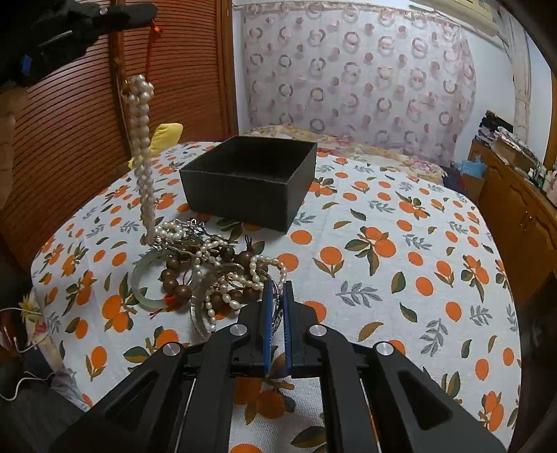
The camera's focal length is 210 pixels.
(1) How far away from the viewer does the spot at pixel [341, 343] sit? I need it in cm.
Solution: 6.7
(2) How far away from the viewer does the spot at pixel [439, 317] sit? I need it in cm.
Solution: 13.7
(3) The spot at pixel [147, 354] or the spot at pixel [255, 101], which one's closer?
Solution: spot at pixel [147, 354]
(4) Which has the lower depth value, the spot at pixel [331, 112] or the spot at pixel [159, 195]?
Solution: spot at pixel [159, 195]
